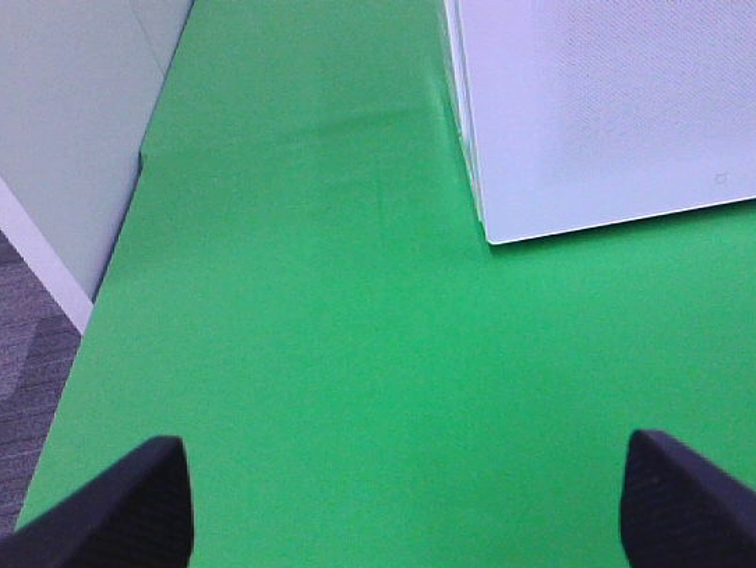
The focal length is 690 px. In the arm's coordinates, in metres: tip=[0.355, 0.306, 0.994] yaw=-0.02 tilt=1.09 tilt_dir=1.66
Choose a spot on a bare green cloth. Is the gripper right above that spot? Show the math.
Bare green cloth: pixel (381, 321)
Going straight down, the gripper lands: below the picture
Offset right in the picture ≈ -0.075 m
Offset up in the picture ≈ 0.289 m
Picture right, in the arm's axes = (cos(yaw), sin(yaw)) = (cos(-0.02), sin(-0.02)) = (1.000, -0.020)
Picture up, in the arm's axes = (-sin(yaw), cos(yaw)) = (0.020, 1.000)
Move = offset right × picture right + offset up × picture up = -0.075 × (1.000, -0.020) + 0.289 × (0.020, 1.000) = (-0.069, 0.290) m
Target = tip + move = (0.355, 0.306) + (-0.069, 0.290) = (0.286, 0.596) m
Distance to move = √((-0.069)² + 0.290²) = 0.298 m
Lined up (within 0.02 m)? 0.298 ≥ 0.02, so no
